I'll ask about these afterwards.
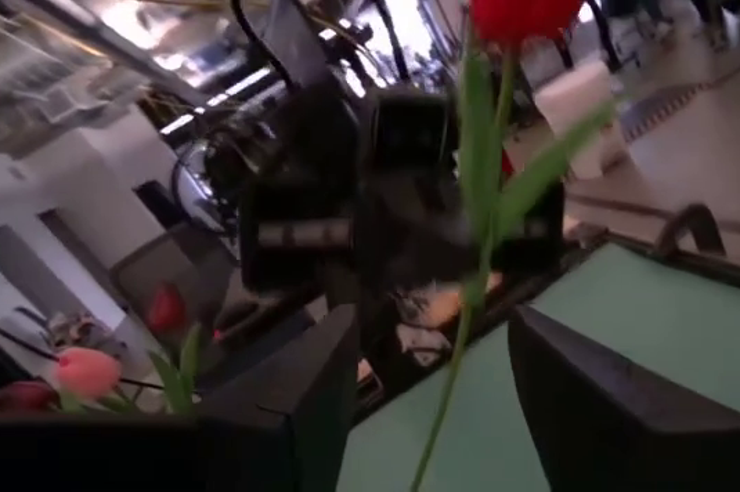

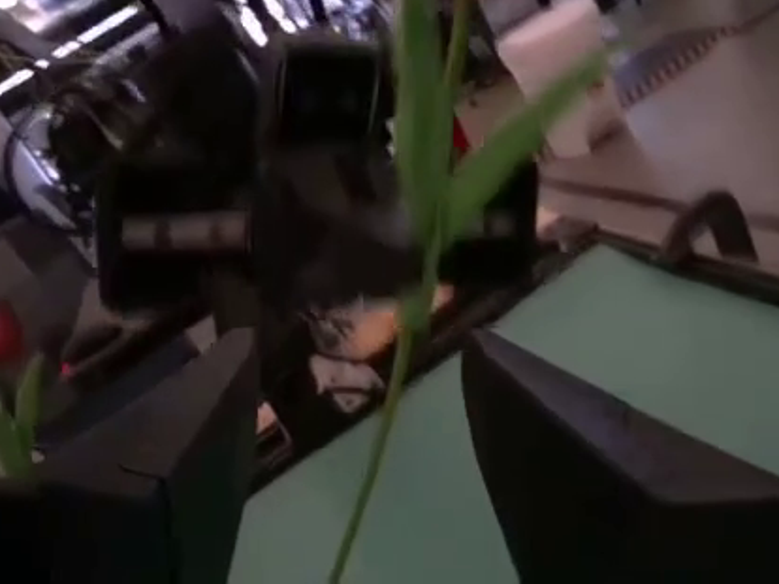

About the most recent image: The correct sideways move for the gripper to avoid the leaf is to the right.
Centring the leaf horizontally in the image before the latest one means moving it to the right.
